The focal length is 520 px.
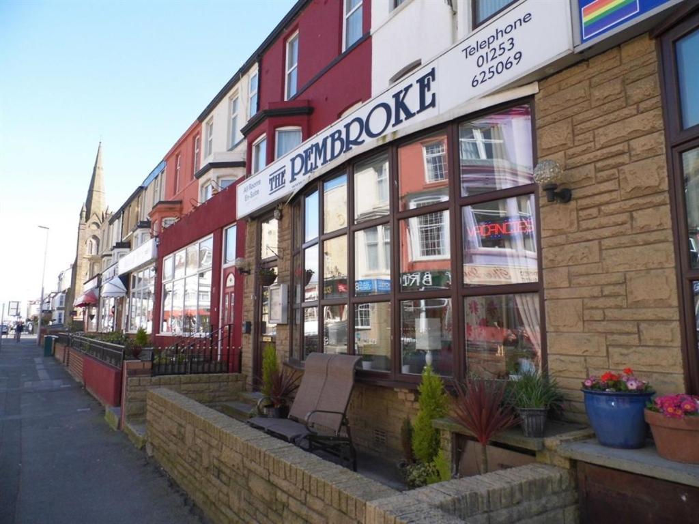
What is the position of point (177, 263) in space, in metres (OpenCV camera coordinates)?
(-5.31, 0.03, 16.05)

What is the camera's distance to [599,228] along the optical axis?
4.06m

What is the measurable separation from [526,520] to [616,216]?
2304mm

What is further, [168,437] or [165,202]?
[165,202]

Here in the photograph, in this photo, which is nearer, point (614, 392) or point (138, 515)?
point (614, 392)

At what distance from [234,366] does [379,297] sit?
5.39 m

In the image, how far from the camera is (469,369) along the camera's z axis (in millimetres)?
4934

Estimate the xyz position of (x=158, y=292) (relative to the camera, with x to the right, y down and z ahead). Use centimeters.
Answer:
(-647, 103, 1752)

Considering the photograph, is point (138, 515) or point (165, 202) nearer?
point (138, 515)

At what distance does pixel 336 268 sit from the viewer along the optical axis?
6949mm

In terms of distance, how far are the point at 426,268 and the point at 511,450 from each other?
6.82 feet

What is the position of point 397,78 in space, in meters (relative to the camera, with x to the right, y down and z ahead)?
(0.72, -2.75, 7.77)

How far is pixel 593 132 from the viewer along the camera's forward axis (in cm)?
421

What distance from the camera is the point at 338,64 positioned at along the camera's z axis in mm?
9172

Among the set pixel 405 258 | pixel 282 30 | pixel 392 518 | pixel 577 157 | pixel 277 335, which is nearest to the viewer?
pixel 392 518

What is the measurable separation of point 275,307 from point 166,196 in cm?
1418

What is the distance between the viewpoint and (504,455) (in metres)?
4.09

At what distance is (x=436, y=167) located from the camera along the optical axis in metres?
5.51

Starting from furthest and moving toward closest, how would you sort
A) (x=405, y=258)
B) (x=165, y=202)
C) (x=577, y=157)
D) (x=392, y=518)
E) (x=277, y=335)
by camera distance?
(x=165, y=202) > (x=277, y=335) > (x=405, y=258) > (x=577, y=157) > (x=392, y=518)

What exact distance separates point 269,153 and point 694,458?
884 centimetres

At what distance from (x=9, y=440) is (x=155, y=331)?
8.97m

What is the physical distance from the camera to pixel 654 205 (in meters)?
3.73

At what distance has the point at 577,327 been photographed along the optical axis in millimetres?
4121
